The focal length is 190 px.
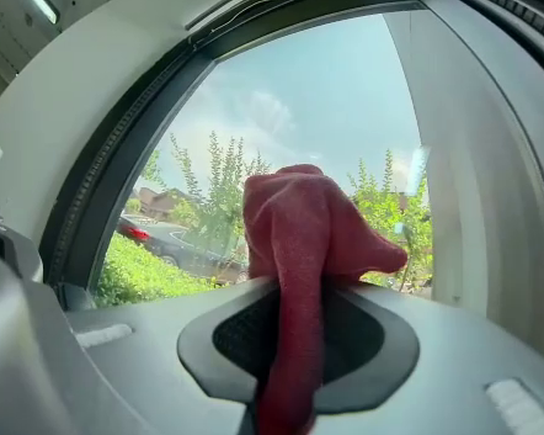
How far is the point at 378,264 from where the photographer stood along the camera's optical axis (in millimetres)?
93

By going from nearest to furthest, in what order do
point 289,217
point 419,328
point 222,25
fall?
point 419,328 < point 289,217 < point 222,25

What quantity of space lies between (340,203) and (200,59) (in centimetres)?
68.2

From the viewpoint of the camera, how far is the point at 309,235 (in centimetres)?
9.4

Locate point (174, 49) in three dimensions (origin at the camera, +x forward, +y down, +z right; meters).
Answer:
(0.424, -0.499, -0.337)

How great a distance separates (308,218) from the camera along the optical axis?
0.10m

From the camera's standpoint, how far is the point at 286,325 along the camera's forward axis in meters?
0.09

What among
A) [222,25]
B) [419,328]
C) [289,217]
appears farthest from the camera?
[222,25]

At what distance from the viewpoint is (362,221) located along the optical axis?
0.09 meters

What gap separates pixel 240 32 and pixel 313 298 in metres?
0.64

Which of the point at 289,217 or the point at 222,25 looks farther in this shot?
the point at 222,25

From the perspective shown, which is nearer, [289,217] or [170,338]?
[170,338]

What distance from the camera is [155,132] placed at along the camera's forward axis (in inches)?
17.00

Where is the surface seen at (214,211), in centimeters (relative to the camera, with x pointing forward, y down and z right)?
(314.2, -9.0, -96.1)

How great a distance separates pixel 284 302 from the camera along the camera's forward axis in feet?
0.31

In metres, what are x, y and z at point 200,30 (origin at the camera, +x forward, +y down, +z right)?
(0.408, -0.570, -0.263)

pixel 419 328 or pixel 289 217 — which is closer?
pixel 419 328

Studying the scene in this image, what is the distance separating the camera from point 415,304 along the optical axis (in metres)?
0.06

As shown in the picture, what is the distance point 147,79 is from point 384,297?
0.64 metres

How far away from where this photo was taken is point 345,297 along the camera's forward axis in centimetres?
7.8

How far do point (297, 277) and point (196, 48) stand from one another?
710mm

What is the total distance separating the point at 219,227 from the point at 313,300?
10.944ft
